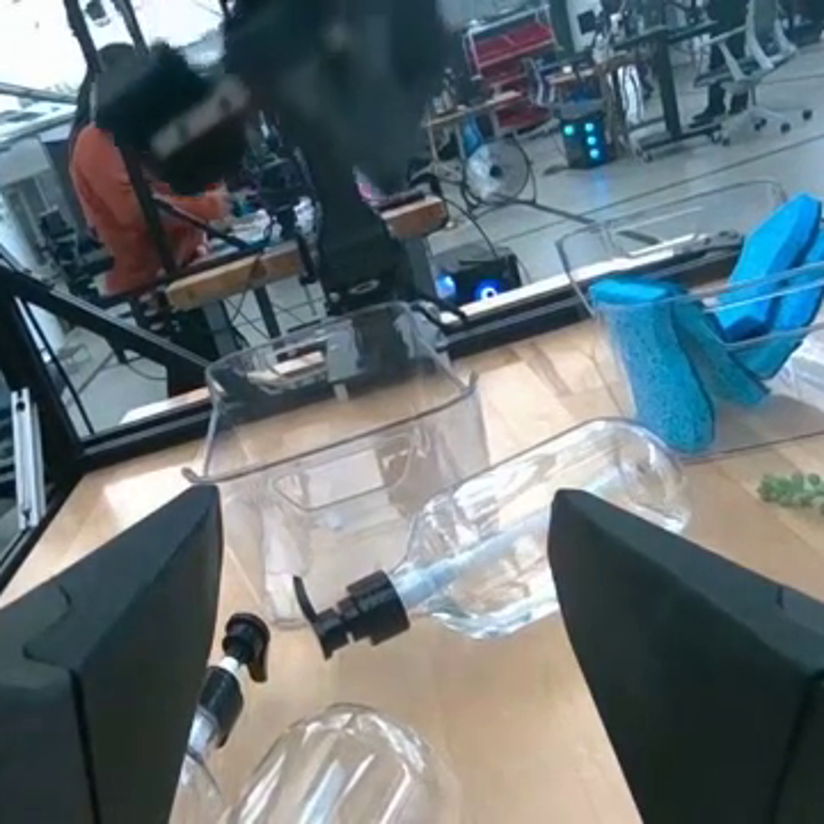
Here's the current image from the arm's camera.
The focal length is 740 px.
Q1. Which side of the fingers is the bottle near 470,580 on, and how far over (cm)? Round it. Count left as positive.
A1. -6

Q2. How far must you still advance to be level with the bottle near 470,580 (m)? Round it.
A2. 0.21

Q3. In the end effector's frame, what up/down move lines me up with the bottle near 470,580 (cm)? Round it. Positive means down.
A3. 14

